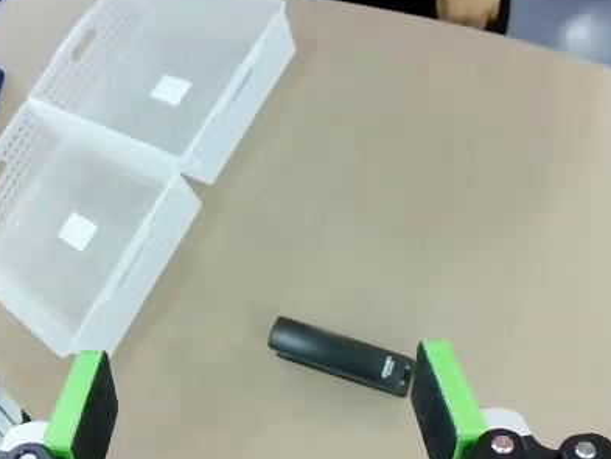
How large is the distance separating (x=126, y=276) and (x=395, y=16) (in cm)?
40.6

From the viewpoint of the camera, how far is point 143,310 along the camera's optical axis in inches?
21.96

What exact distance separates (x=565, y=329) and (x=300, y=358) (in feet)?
0.721

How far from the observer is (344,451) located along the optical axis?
0.447 m

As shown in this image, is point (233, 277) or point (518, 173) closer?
point (518, 173)

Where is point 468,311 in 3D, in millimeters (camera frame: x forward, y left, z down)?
(461, -138, 70)

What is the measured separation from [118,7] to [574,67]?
0.578 metres

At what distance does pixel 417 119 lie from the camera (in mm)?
547

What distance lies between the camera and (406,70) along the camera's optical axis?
1.878ft

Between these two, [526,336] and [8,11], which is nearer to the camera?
[526,336]

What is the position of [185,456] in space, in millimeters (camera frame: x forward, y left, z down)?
(484, 106, 210)

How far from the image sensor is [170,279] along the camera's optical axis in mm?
563

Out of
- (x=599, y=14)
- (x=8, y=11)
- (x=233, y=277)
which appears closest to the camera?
(x=233, y=277)

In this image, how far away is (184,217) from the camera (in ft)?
1.849

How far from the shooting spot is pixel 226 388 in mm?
499

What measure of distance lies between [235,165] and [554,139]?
1.067 feet

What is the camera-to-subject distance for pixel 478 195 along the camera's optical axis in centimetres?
49.8

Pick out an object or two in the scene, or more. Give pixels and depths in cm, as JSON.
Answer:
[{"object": "stapler", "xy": [342, 355], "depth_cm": 43.5}]
